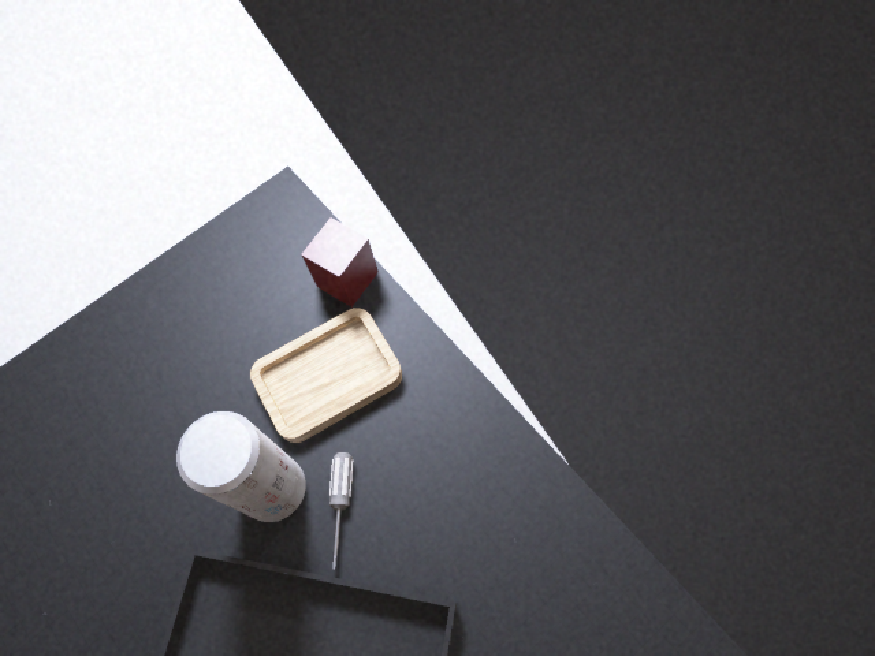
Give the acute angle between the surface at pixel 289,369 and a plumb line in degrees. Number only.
90
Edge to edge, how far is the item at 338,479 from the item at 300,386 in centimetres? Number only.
2.6
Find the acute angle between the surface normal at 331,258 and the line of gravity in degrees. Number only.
0
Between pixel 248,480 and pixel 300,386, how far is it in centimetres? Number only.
15.5
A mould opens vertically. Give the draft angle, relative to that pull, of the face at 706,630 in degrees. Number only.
90
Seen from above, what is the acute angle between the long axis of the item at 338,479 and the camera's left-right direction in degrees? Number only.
89
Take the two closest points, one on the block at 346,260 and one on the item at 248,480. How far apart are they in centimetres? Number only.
14.1
